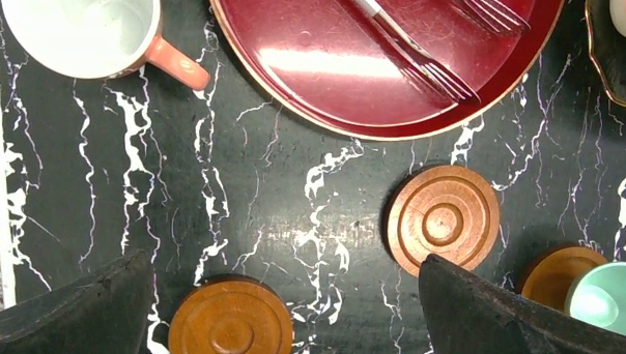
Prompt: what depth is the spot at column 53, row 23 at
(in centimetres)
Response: 27

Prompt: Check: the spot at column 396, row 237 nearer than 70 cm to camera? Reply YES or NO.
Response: YES

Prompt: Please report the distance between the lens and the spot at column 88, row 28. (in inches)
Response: 13

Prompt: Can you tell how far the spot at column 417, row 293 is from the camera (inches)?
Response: 17

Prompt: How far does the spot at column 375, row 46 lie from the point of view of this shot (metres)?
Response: 0.38

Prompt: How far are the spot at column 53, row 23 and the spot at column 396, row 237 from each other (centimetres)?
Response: 31

